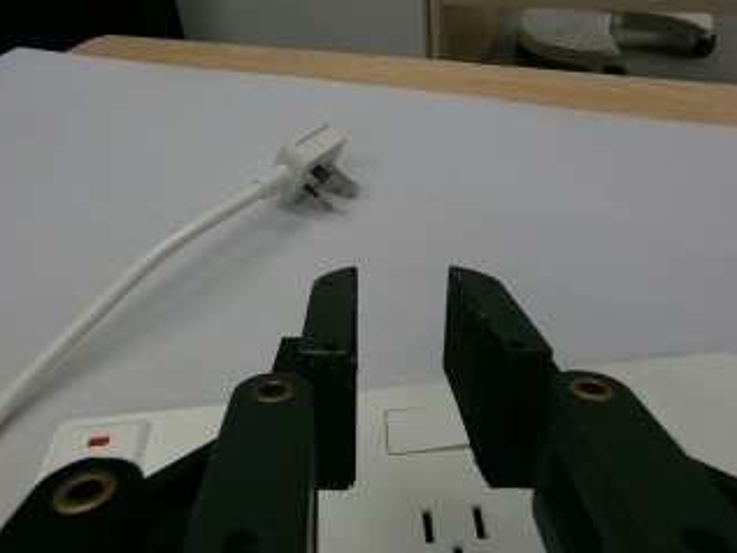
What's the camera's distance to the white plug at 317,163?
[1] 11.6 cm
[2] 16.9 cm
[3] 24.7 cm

3

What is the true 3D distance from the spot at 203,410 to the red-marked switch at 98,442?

3.2 cm

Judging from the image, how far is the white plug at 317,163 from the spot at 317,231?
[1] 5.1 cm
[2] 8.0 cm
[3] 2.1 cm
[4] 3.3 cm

4

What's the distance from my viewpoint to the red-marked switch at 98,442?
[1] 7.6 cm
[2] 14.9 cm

2

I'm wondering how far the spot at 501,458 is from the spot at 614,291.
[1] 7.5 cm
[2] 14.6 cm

2

